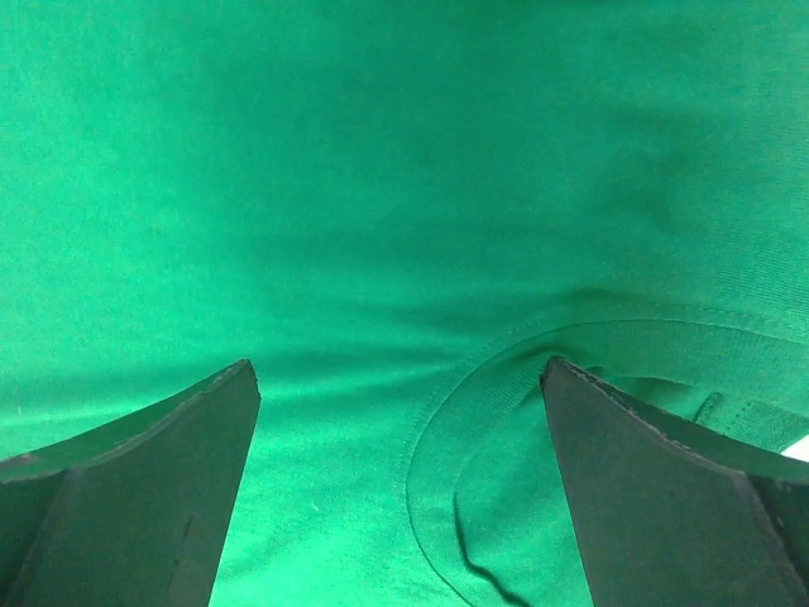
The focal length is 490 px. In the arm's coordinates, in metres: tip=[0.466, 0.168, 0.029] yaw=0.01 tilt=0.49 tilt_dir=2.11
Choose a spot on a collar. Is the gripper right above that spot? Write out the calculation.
Collar: pixel (556, 349)
Where the gripper would land: (409, 352)
Error right in the picture ≈ 0.045 m
Error up in the picture ≈ 0.007 m
Picture right, in the arm's axes = (cos(yaw), sin(yaw)) = (cos(0.01), sin(0.01)) = (1.000, 0.010)
Picture up, in the arm's axes = (-sin(yaw), cos(yaw)) = (-0.010, 1.000)
Move = error right × picture right + error up × picture up = 0.045 × (1.000, 0.010) + 0.007 × (-0.010, 1.000) = (0.045, 0.007) m
New position = tip + move = (0.466, 0.168) + (0.045, 0.007) = (0.511, 0.175) m
Length of the move = √(0.045² + 0.007²) = 0.046 m
Lined up (within 0.02 m)? 0.046 ≥ 0.02, so no
